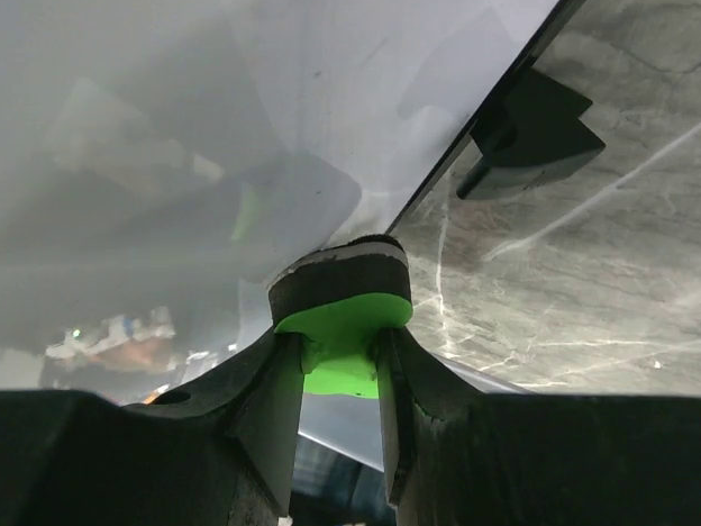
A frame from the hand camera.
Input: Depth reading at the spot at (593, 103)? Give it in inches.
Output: 4.0 inches
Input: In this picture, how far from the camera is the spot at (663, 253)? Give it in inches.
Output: 5.0 inches
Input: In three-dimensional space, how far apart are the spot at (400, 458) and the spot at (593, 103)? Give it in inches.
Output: 3.5 inches
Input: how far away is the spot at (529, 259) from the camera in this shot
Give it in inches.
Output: 6.1 inches
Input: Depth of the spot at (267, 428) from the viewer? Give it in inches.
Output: 3.1 inches
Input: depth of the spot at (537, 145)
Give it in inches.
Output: 3.6 inches
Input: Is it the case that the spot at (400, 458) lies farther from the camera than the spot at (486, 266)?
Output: no
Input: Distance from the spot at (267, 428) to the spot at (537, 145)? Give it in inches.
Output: 3.0 inches
